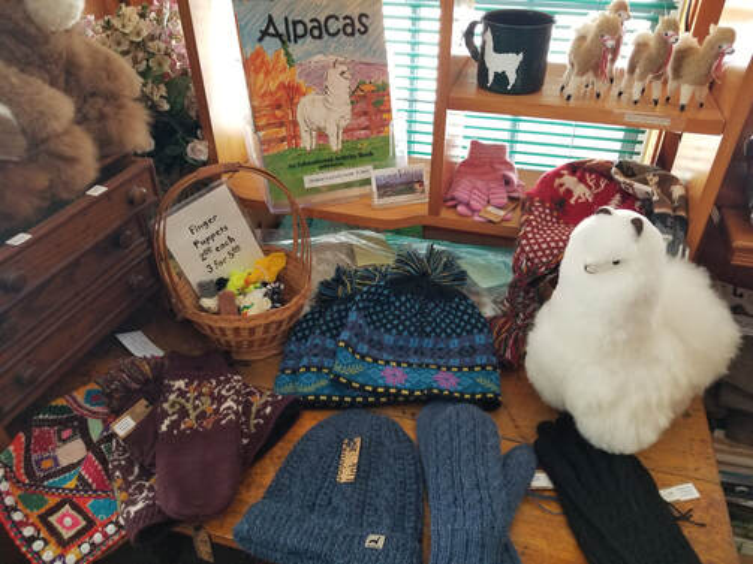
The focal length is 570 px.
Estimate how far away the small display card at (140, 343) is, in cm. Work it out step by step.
Edge pixels: (116, 336), (164, 353)
Actual size ≈ 10.9 cm
Size in pixels = √((164 - 116)² + (353 - 336)²) = 51 px
Depth = focal length · actual size / size in pixels = 570 · 10.9 / 51 = 121.8 cm
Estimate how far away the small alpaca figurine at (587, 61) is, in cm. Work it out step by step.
Edge pixels: (602, 12), (571, 99)
Actual size ≈ 16.6 cm
Size in pixels = √((602 - 571)² + (99 - 12)²) = 92 px
Depth = focal length · actual size / size in pixels = 570 · 16.6 / 92 = 102.8 cm
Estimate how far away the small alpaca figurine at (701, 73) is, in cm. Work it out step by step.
Edge pixels: (727, 25), (680, 111)
Actual size ≈ 16.9 cm
Size in pixels = √((727 - 680)² + (111 - 25)²) = 98 px
Depth = focal length · actual size / size in pixels = 570 · 16.9 / 98 = 98.3 cm
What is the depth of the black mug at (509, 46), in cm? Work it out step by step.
Edge pixels: (463, 38), (551, 38)
Actual size ≈ 16.4 cm
Size in pixels = 551 - 463 = 88 px
Depth = focal length · actual size / size in pixels = 570 · 16.4 / 88 = 106.2 cm
